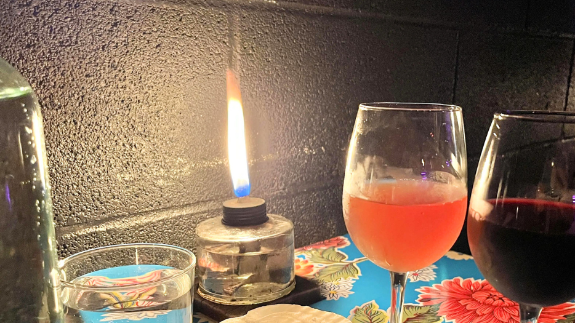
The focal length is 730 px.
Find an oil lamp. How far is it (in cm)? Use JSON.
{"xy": [243, 234], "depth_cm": 57.5}
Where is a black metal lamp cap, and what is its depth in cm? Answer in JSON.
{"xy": [244, 211], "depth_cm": 58.5}
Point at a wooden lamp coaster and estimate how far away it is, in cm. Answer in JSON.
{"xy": [228, 311], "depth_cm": 55.7}
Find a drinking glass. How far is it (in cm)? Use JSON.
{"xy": [539, 256], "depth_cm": 40.1}
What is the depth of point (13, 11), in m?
0.50
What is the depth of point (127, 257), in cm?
48.6
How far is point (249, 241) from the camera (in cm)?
56.8
